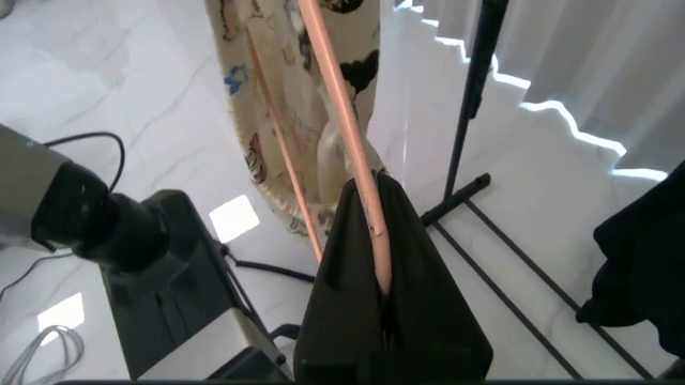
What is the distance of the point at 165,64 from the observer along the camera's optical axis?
5.950 ft

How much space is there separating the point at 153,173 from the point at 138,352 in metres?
1.229

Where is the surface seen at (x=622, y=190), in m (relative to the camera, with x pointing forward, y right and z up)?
(1.164, 0.967, 0.011)

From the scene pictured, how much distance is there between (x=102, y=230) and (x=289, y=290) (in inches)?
32.65

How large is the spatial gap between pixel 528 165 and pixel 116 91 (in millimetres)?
1977

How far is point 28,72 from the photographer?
1979 mm

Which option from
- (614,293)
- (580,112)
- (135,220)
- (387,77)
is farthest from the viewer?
(387,77)

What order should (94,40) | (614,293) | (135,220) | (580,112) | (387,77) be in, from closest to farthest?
1. (135,220)
2. (614,293)
3. (580,112)
4. (387,77)
5. (94,40)

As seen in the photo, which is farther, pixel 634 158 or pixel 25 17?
pixel 25 17

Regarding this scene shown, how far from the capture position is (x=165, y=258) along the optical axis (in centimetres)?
43.9

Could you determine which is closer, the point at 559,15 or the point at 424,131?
the point at 559,15

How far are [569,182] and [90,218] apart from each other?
137.4 cm

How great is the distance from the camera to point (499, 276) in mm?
1093

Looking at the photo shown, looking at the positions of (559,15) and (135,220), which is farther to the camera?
(559,15)

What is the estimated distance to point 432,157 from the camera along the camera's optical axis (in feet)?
4.396

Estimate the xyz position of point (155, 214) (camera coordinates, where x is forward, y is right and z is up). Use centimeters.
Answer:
(44.8, -24.2, -2.7)

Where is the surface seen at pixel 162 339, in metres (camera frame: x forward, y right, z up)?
(0.398, -0.208, -0.170)

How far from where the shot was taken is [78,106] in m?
1.752

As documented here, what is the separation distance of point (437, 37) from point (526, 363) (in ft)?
4.657

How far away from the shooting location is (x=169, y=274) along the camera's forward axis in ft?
1.417

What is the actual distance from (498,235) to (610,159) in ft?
1.676

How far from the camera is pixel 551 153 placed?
4.179 ft

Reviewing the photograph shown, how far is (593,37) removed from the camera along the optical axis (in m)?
1.093
